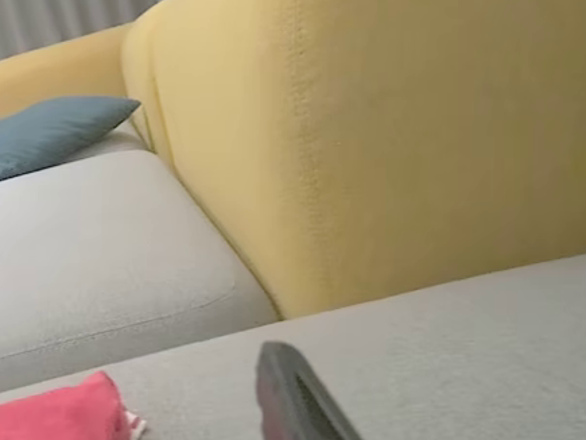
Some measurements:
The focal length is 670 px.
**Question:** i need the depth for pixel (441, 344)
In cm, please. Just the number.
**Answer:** 42.3

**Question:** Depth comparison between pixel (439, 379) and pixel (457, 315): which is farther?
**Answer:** pixel (457, 315)

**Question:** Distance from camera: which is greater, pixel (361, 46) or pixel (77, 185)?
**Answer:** pixel (77, 185)

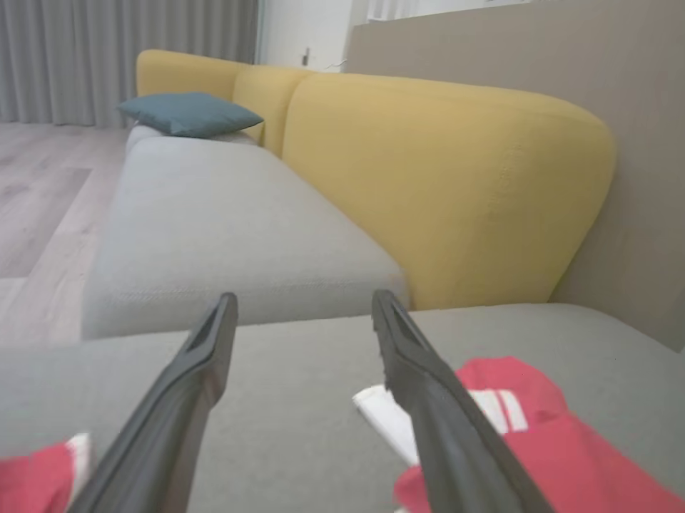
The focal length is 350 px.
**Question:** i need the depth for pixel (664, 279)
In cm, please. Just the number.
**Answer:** 65.8

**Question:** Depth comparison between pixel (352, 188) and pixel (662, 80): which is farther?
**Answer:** pixel (352, 188)

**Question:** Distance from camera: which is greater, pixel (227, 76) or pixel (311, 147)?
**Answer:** pixel (227, 76)

